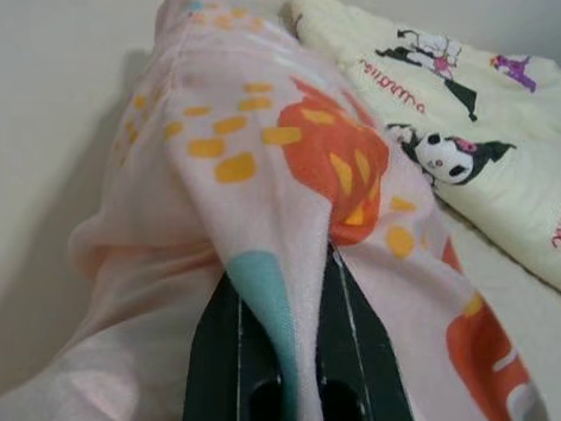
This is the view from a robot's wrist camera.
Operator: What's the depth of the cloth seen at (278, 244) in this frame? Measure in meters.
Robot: 0.080 m
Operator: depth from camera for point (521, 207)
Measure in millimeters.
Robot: 761 mm
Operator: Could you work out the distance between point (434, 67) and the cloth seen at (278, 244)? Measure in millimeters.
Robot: 1019 mm
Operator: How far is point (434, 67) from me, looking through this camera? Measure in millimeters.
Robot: 1000 mm
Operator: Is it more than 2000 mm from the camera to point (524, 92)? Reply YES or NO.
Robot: NO
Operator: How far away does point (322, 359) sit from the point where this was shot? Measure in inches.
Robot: 2.7 in
